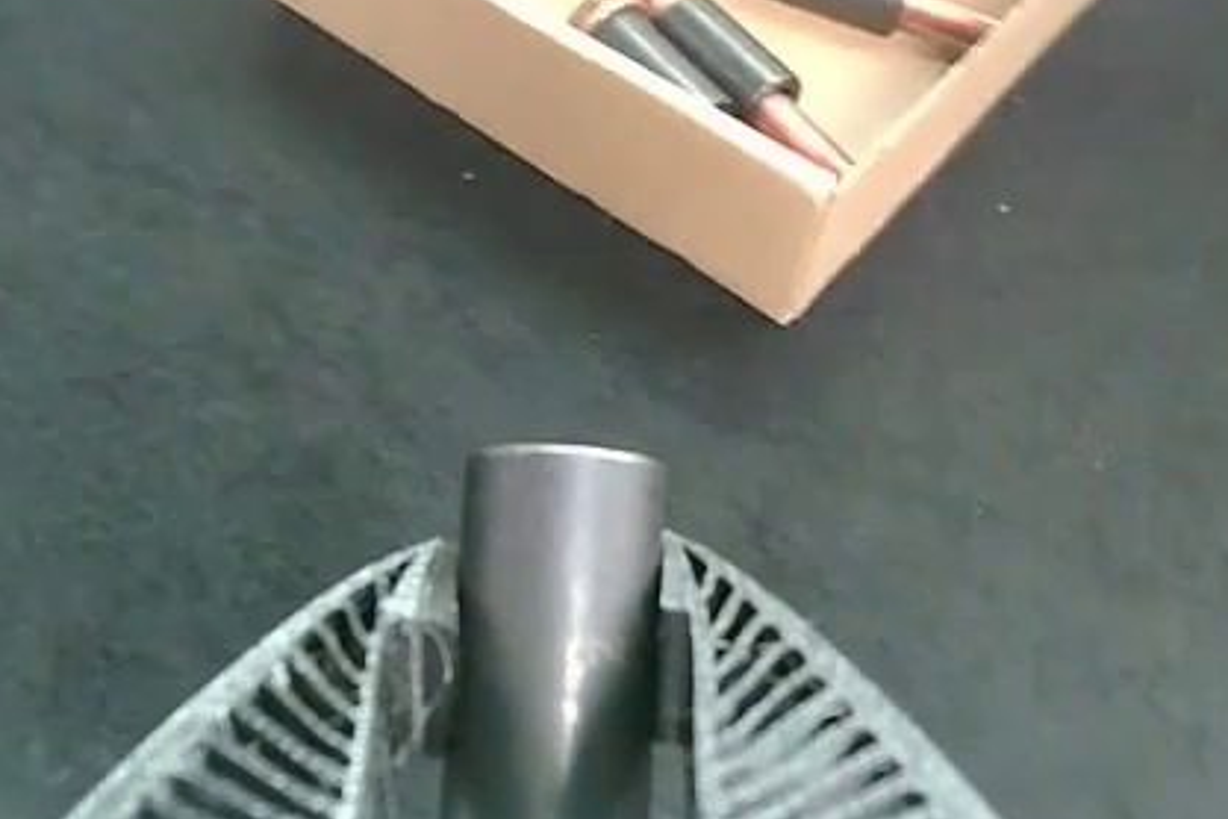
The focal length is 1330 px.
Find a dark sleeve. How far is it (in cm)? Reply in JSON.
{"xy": [549, 676], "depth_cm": 12.1}
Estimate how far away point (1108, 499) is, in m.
0.275
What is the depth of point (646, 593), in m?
0.127
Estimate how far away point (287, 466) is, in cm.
26.8
